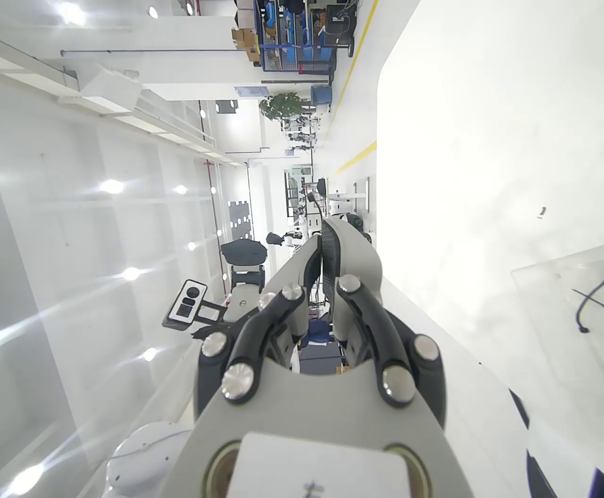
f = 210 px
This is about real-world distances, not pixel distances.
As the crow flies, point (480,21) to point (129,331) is 608 cm.
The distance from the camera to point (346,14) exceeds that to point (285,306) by 272 cm.
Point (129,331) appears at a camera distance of 422 cm.
